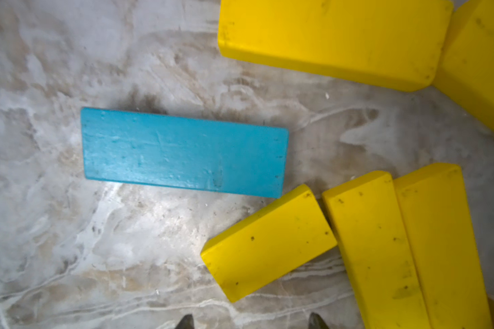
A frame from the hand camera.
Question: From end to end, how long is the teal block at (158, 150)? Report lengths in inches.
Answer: Best guess, 3.5 inches.

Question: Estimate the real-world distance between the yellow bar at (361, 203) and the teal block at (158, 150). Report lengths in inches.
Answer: About 3.7 inches apart.

